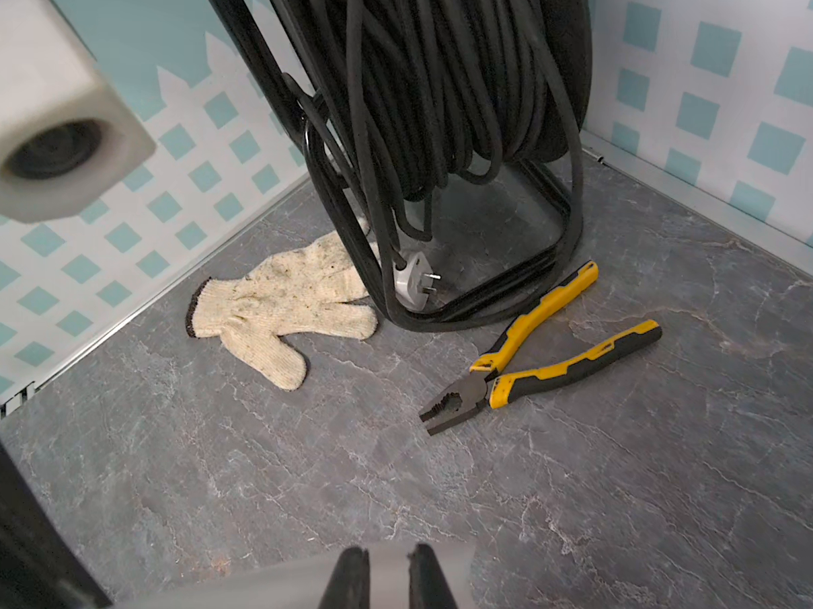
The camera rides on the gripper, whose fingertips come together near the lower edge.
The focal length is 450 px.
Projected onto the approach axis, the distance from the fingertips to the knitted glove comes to 34.9 cm.
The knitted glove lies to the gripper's left.
